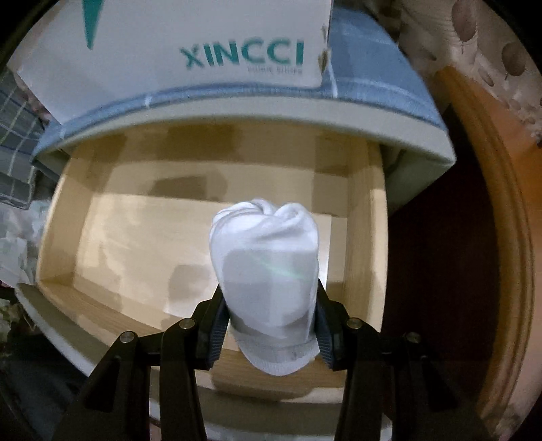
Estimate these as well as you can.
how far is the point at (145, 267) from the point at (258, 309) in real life 193 millimeters
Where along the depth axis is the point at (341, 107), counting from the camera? 99 millimeters
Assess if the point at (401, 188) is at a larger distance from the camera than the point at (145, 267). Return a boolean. false
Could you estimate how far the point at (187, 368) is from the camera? 54 millimeters
